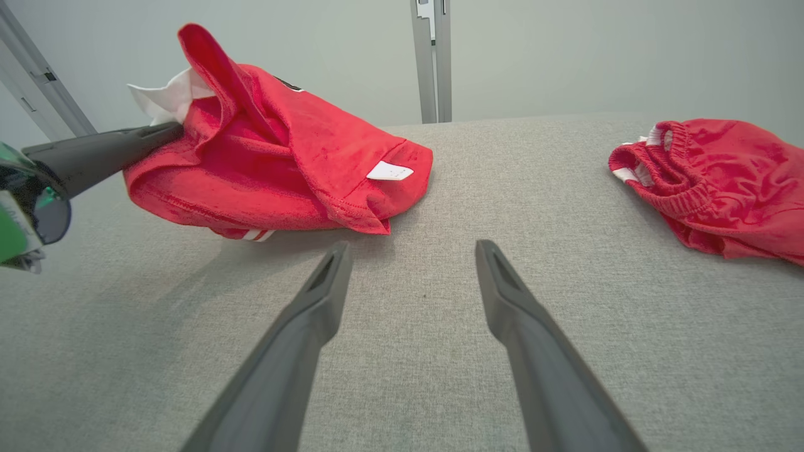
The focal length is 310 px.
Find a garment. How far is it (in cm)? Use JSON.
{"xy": [282, 164], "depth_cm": 23.4}
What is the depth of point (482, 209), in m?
0.282
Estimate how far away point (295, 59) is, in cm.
70.5
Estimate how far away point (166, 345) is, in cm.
22.4
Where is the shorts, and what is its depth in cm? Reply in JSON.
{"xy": [722, 176], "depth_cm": 23.8}
